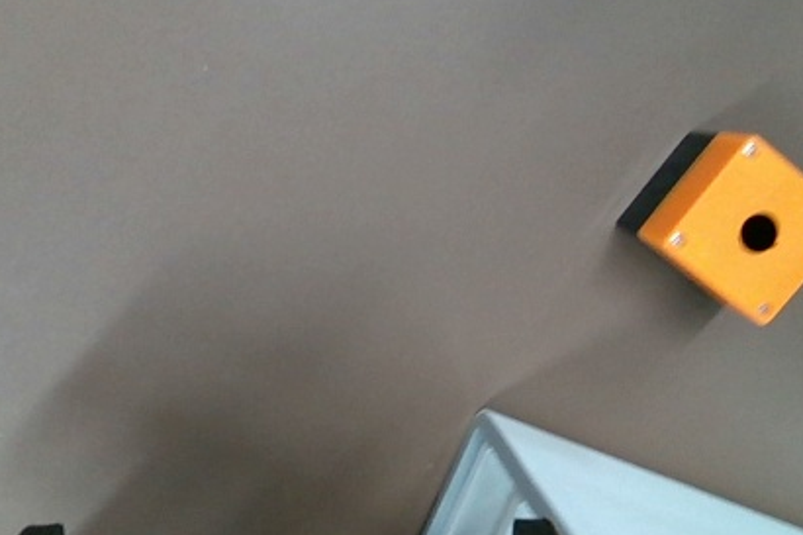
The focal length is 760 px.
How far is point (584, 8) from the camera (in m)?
0.43
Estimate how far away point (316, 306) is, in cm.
45.7
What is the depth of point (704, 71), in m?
0.44
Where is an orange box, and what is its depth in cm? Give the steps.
Position in the image: (737, 228)
Edge pixels: (698, 283), (794, 167)
Size in pixels = √((794 − 698)² + (283 − 167)²) = 151 px
Real size ≈ 7.7 cm
Depth = focal length × real size ÷ size in pixels = 760 × 7.7 ÷ 151 = 38.8 cm
